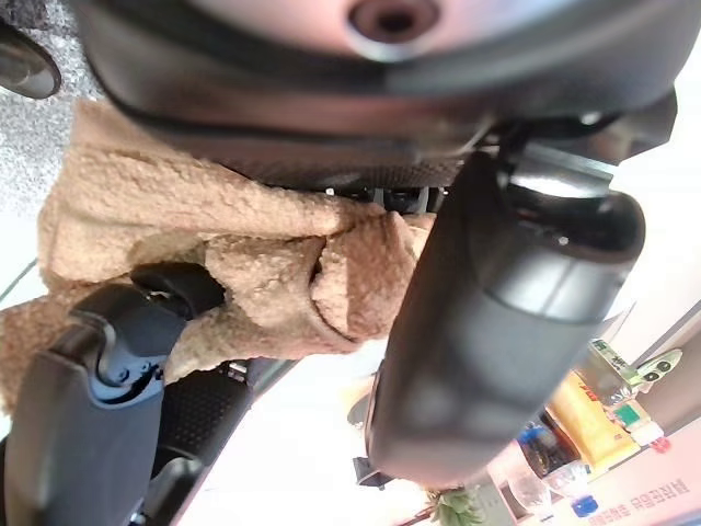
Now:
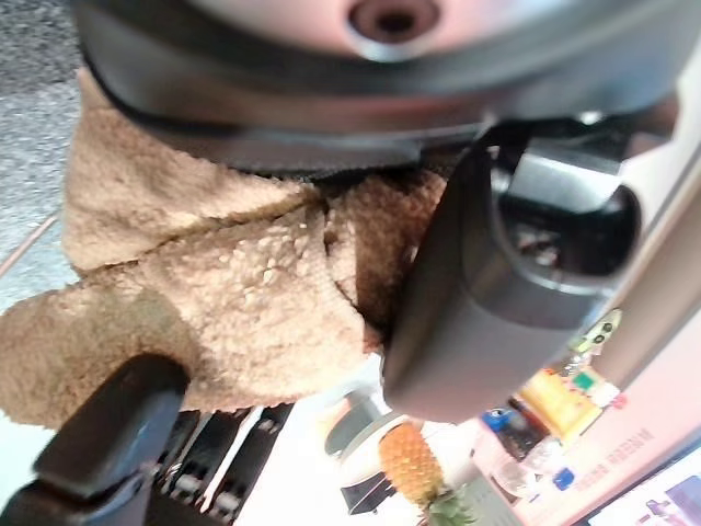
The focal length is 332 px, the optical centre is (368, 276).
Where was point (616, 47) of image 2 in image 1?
on the gripper
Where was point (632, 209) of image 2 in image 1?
on the gripper
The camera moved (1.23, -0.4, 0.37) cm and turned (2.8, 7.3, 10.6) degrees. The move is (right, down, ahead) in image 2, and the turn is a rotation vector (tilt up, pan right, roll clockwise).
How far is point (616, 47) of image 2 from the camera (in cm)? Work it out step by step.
Match in image 1: it moves with the camera, so can't triangulate
Estimated depth: about 4.0 cm
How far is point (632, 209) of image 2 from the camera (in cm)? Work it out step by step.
Match in image 1: it moves with the camera, so can't triangulate
Estimated depth: about 5.3 cm
